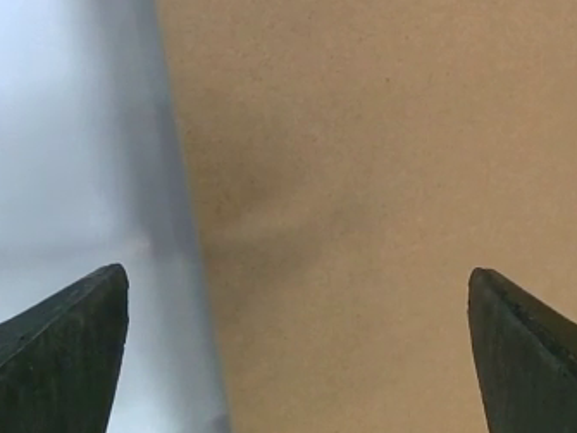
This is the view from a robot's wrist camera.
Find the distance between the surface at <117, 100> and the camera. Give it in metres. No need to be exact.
0.18 m
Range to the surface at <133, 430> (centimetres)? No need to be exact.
21 cm
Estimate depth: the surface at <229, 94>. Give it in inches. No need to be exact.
7 in
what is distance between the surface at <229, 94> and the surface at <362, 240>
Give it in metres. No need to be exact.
0.07 m
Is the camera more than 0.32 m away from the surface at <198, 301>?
No
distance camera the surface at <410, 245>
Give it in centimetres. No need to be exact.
23 cm
